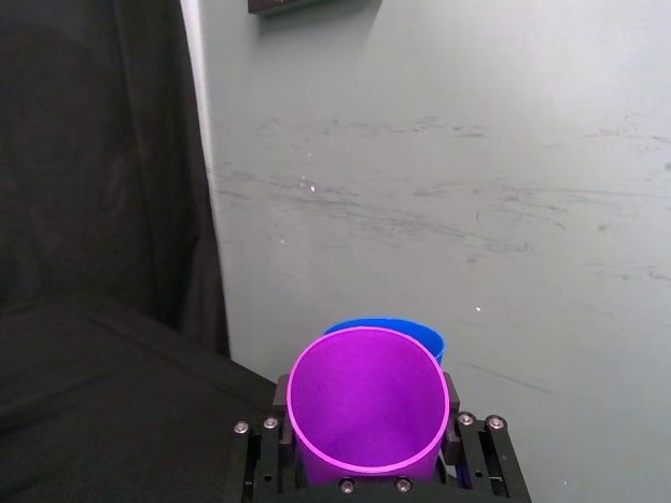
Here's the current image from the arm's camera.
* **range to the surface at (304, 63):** 721 millimetres.
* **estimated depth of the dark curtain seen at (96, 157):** 771 millimetres.
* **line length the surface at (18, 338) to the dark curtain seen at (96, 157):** 345 millimetres.
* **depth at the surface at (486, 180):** 558 millimetres.
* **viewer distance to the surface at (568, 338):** 531 millimetres.
